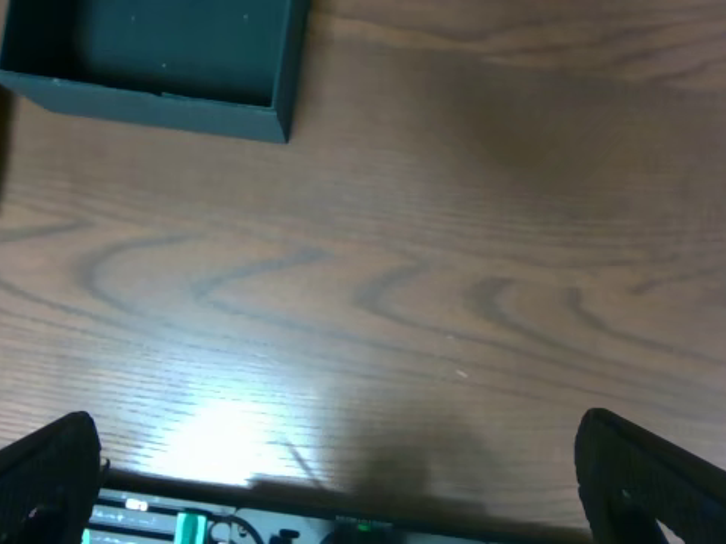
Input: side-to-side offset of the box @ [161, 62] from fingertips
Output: 14.5 cm left
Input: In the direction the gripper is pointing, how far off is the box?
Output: ~37.5 cm
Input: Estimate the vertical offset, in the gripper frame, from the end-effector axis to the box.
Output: 5.9 cm up
